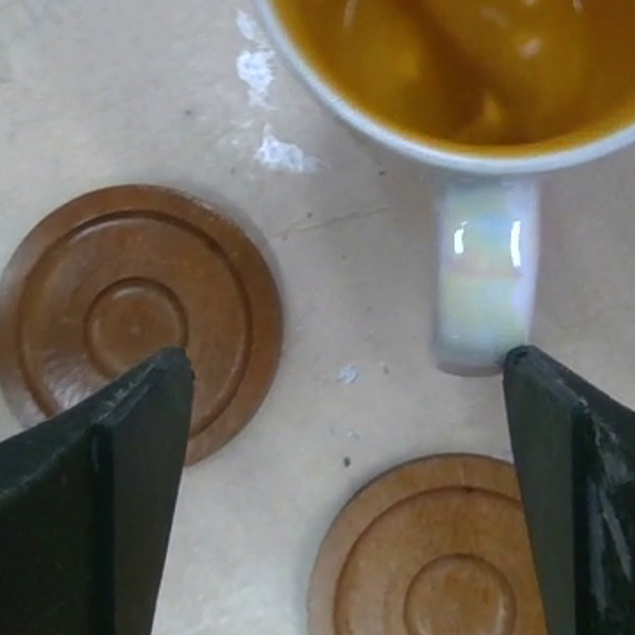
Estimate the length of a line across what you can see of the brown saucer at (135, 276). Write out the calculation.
Real size: about 10.8 cm
Edge pixels: (2, 280), (279, 353)
Size in pixels = sqrt((279 - 2)^2 + (353 - 280)^2) = 286 px
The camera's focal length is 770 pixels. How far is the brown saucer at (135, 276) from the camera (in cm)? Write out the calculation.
Distance from the camera = focal length * real size / size in pixels = 770 * 10.8 / 286 = 29.1 cm
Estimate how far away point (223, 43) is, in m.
0.303
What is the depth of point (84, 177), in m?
0.302
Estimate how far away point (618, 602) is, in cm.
8.9
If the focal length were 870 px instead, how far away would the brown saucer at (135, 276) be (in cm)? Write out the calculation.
Distance from the camera = focal length * real size / size in pixels = 870 * 10.8 / 286 = 32.9 cm
